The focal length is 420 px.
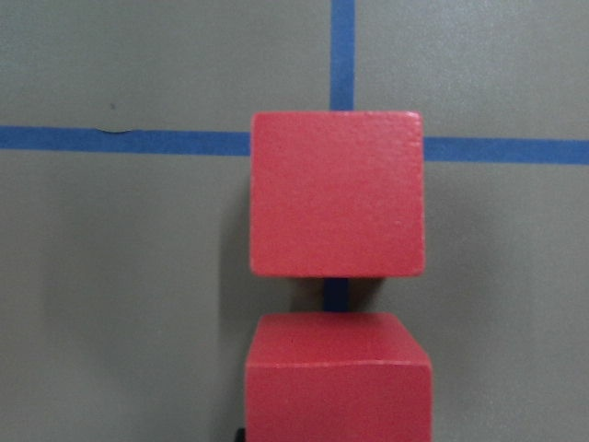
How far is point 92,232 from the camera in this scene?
180mm

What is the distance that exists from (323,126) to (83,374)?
0.14 meters

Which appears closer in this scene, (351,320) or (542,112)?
(351,320)

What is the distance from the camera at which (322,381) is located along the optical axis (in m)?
0.11

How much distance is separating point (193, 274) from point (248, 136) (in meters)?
0.06

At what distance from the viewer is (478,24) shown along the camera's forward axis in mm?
176

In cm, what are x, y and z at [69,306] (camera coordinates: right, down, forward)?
(-9.5, 3.7, 17.9)

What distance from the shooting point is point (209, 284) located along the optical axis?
0.18 m

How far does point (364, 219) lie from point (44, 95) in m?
0.15

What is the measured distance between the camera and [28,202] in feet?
0.60

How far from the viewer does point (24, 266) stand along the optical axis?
0.18 meters

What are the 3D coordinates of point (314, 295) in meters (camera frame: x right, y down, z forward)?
(0.008, 0.031, 0.173)

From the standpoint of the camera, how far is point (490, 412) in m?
0.17

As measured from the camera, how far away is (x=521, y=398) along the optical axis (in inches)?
6.58

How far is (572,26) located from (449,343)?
0.14 metres

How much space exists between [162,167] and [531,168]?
0.15m

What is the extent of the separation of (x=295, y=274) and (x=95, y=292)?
0.10m

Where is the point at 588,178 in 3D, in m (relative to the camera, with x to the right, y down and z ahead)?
(0.118, -0.017, 0.170)

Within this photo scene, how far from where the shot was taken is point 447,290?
0.17 m
